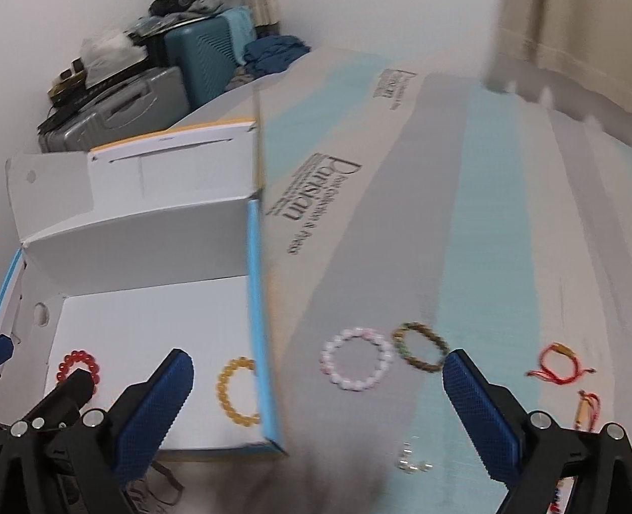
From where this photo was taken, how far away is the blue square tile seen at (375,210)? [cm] can't see any blue square tile
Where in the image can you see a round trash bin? not in view
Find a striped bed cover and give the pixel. (490,242)
